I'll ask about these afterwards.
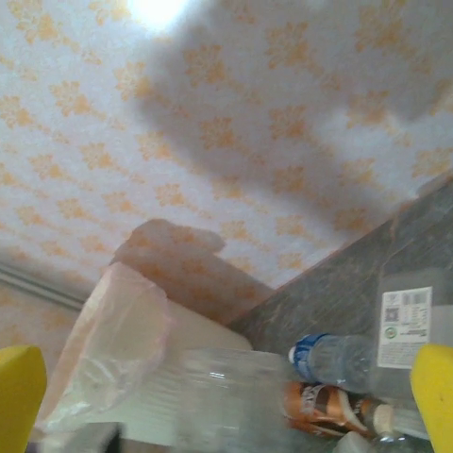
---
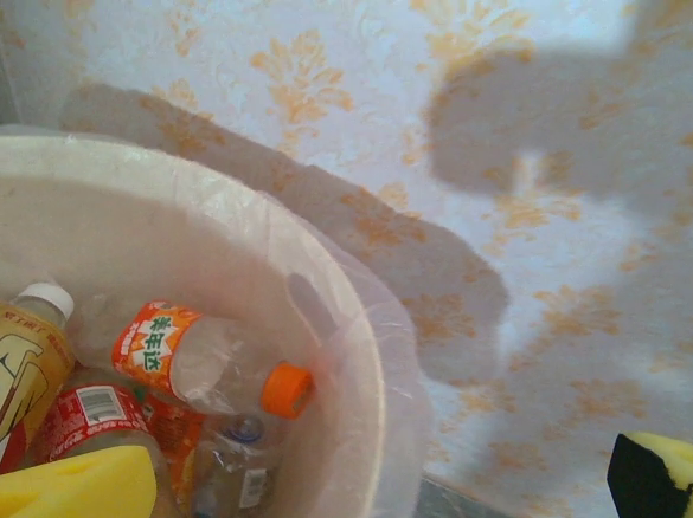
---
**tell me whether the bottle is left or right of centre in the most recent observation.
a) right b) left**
b

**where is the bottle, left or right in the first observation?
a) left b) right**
b

